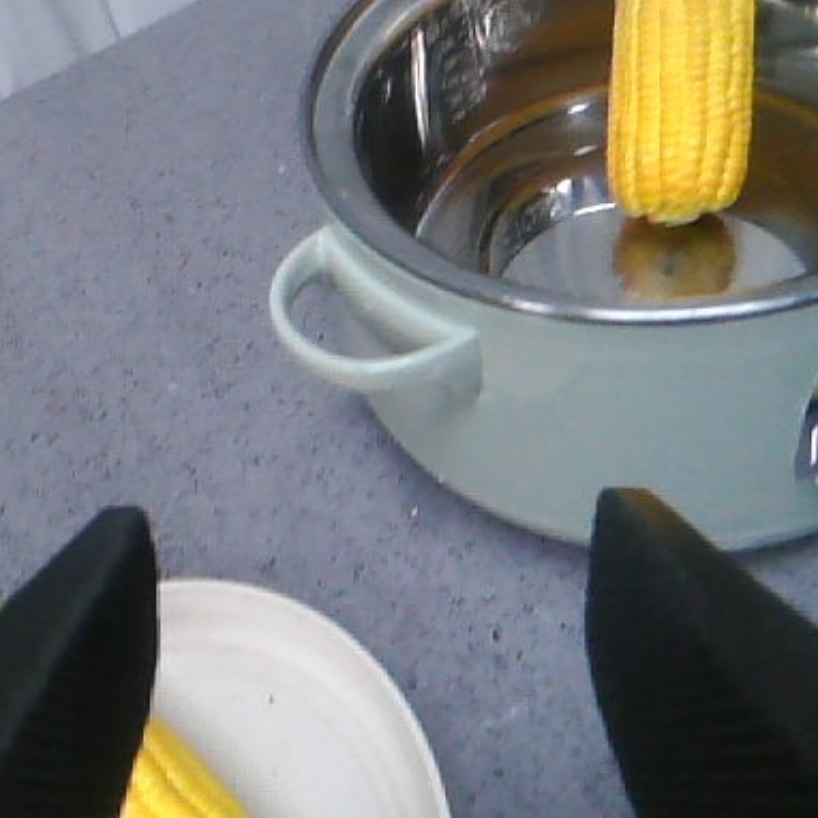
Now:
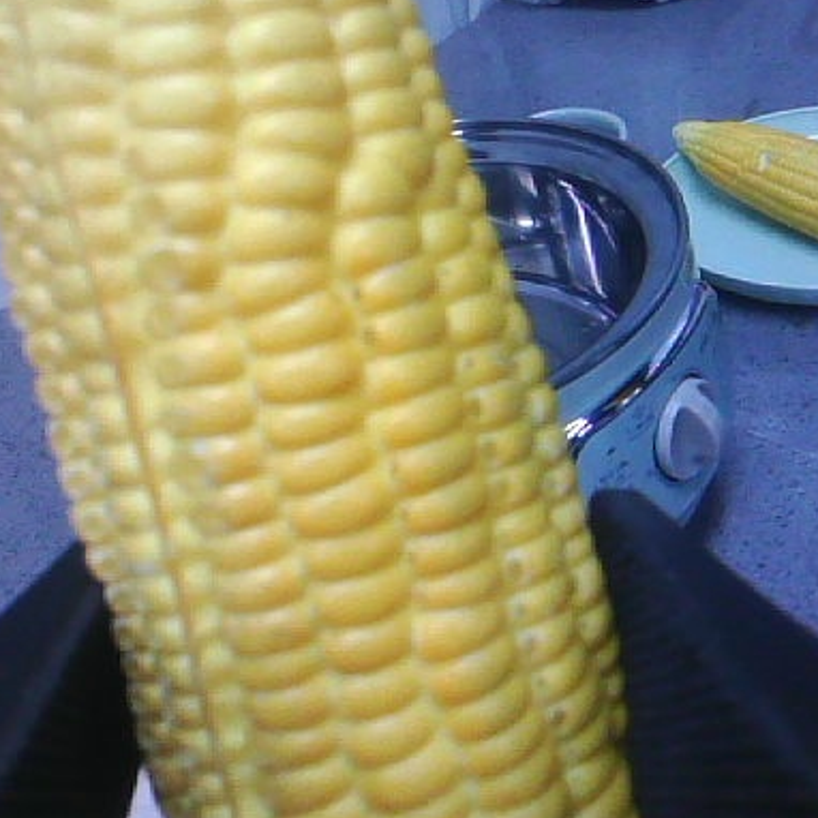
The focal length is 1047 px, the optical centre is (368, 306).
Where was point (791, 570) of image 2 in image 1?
out of view
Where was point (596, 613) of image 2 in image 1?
moved
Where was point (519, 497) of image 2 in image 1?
moved
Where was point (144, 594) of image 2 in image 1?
moved
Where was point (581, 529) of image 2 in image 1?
on the gripper
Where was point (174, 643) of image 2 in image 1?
moved
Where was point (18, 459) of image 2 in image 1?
[142, 217]
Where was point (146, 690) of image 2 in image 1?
moved
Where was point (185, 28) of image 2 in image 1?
out of view
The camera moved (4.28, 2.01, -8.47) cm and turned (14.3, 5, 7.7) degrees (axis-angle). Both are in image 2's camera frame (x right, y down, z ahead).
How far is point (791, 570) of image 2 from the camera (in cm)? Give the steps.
Same point in image 1: out of view, so can't triangulate
Estimated depth ≈ 42.8 cm
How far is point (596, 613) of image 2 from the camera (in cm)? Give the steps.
Same point in image 1: it moved, so can't triangulate
Estimated depth ≈ 9.4 cm
